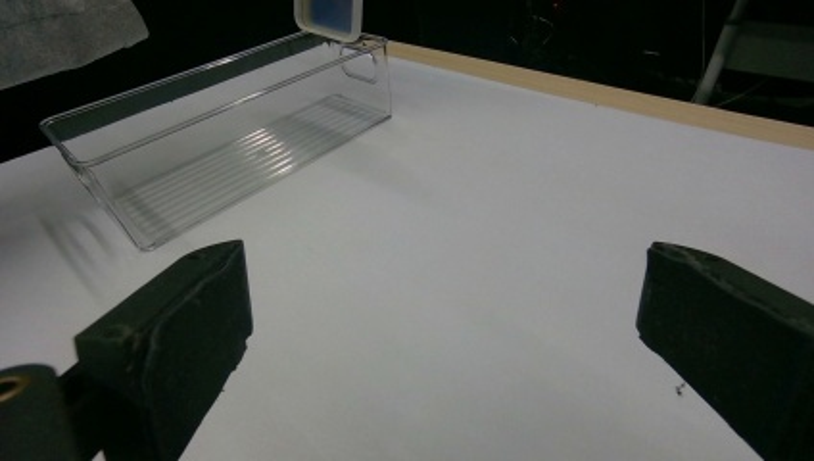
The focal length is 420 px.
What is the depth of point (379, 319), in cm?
22.9
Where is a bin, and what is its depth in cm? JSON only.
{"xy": [231, 145], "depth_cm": 39.2}
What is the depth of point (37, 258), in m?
0.294
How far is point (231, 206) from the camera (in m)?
0.321
